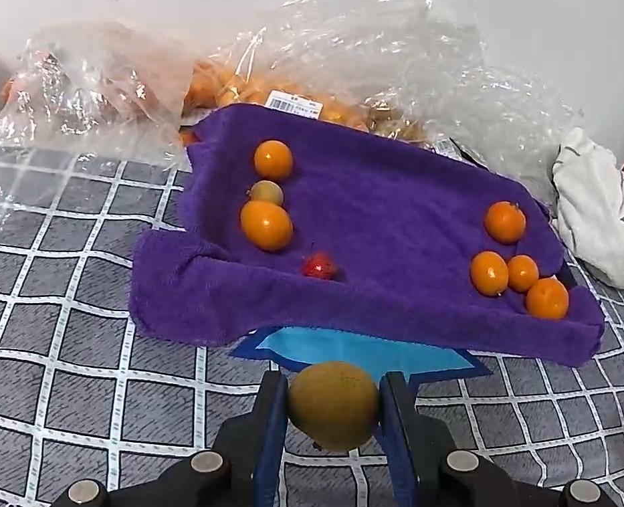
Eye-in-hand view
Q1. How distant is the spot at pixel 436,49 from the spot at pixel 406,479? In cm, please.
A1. 49.7

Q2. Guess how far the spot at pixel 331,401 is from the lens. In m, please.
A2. 0.107

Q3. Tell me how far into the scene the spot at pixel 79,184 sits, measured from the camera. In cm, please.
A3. 28.0

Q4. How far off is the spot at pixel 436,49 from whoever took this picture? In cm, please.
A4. 44.8

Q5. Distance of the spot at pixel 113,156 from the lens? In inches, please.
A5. 12.1

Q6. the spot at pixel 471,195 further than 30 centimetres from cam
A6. Yes.

